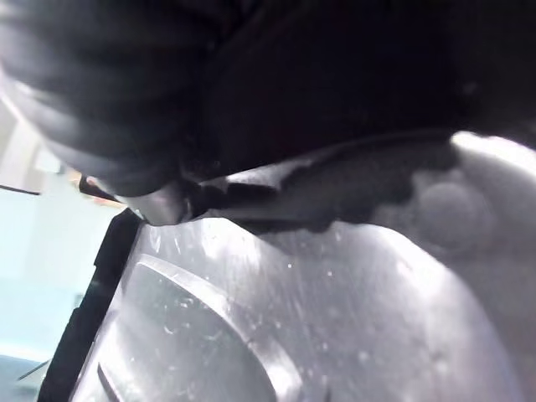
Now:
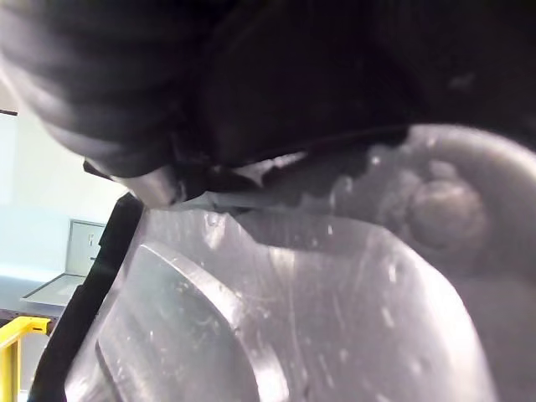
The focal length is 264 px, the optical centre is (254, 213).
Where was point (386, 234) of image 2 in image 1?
moved
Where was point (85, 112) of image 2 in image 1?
on the gripper
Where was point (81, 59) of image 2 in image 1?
on the gripper
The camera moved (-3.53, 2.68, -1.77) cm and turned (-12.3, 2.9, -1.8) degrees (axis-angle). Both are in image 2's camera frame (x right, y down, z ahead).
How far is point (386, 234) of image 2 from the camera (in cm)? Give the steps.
Same point in image 1: it moved, so can't triangulate
Depth ≈ 7.7 cm
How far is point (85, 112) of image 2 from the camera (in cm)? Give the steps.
Same point in image 1: it moves with the camera, so can't triangulate
Depth ≈ 6.5 cm
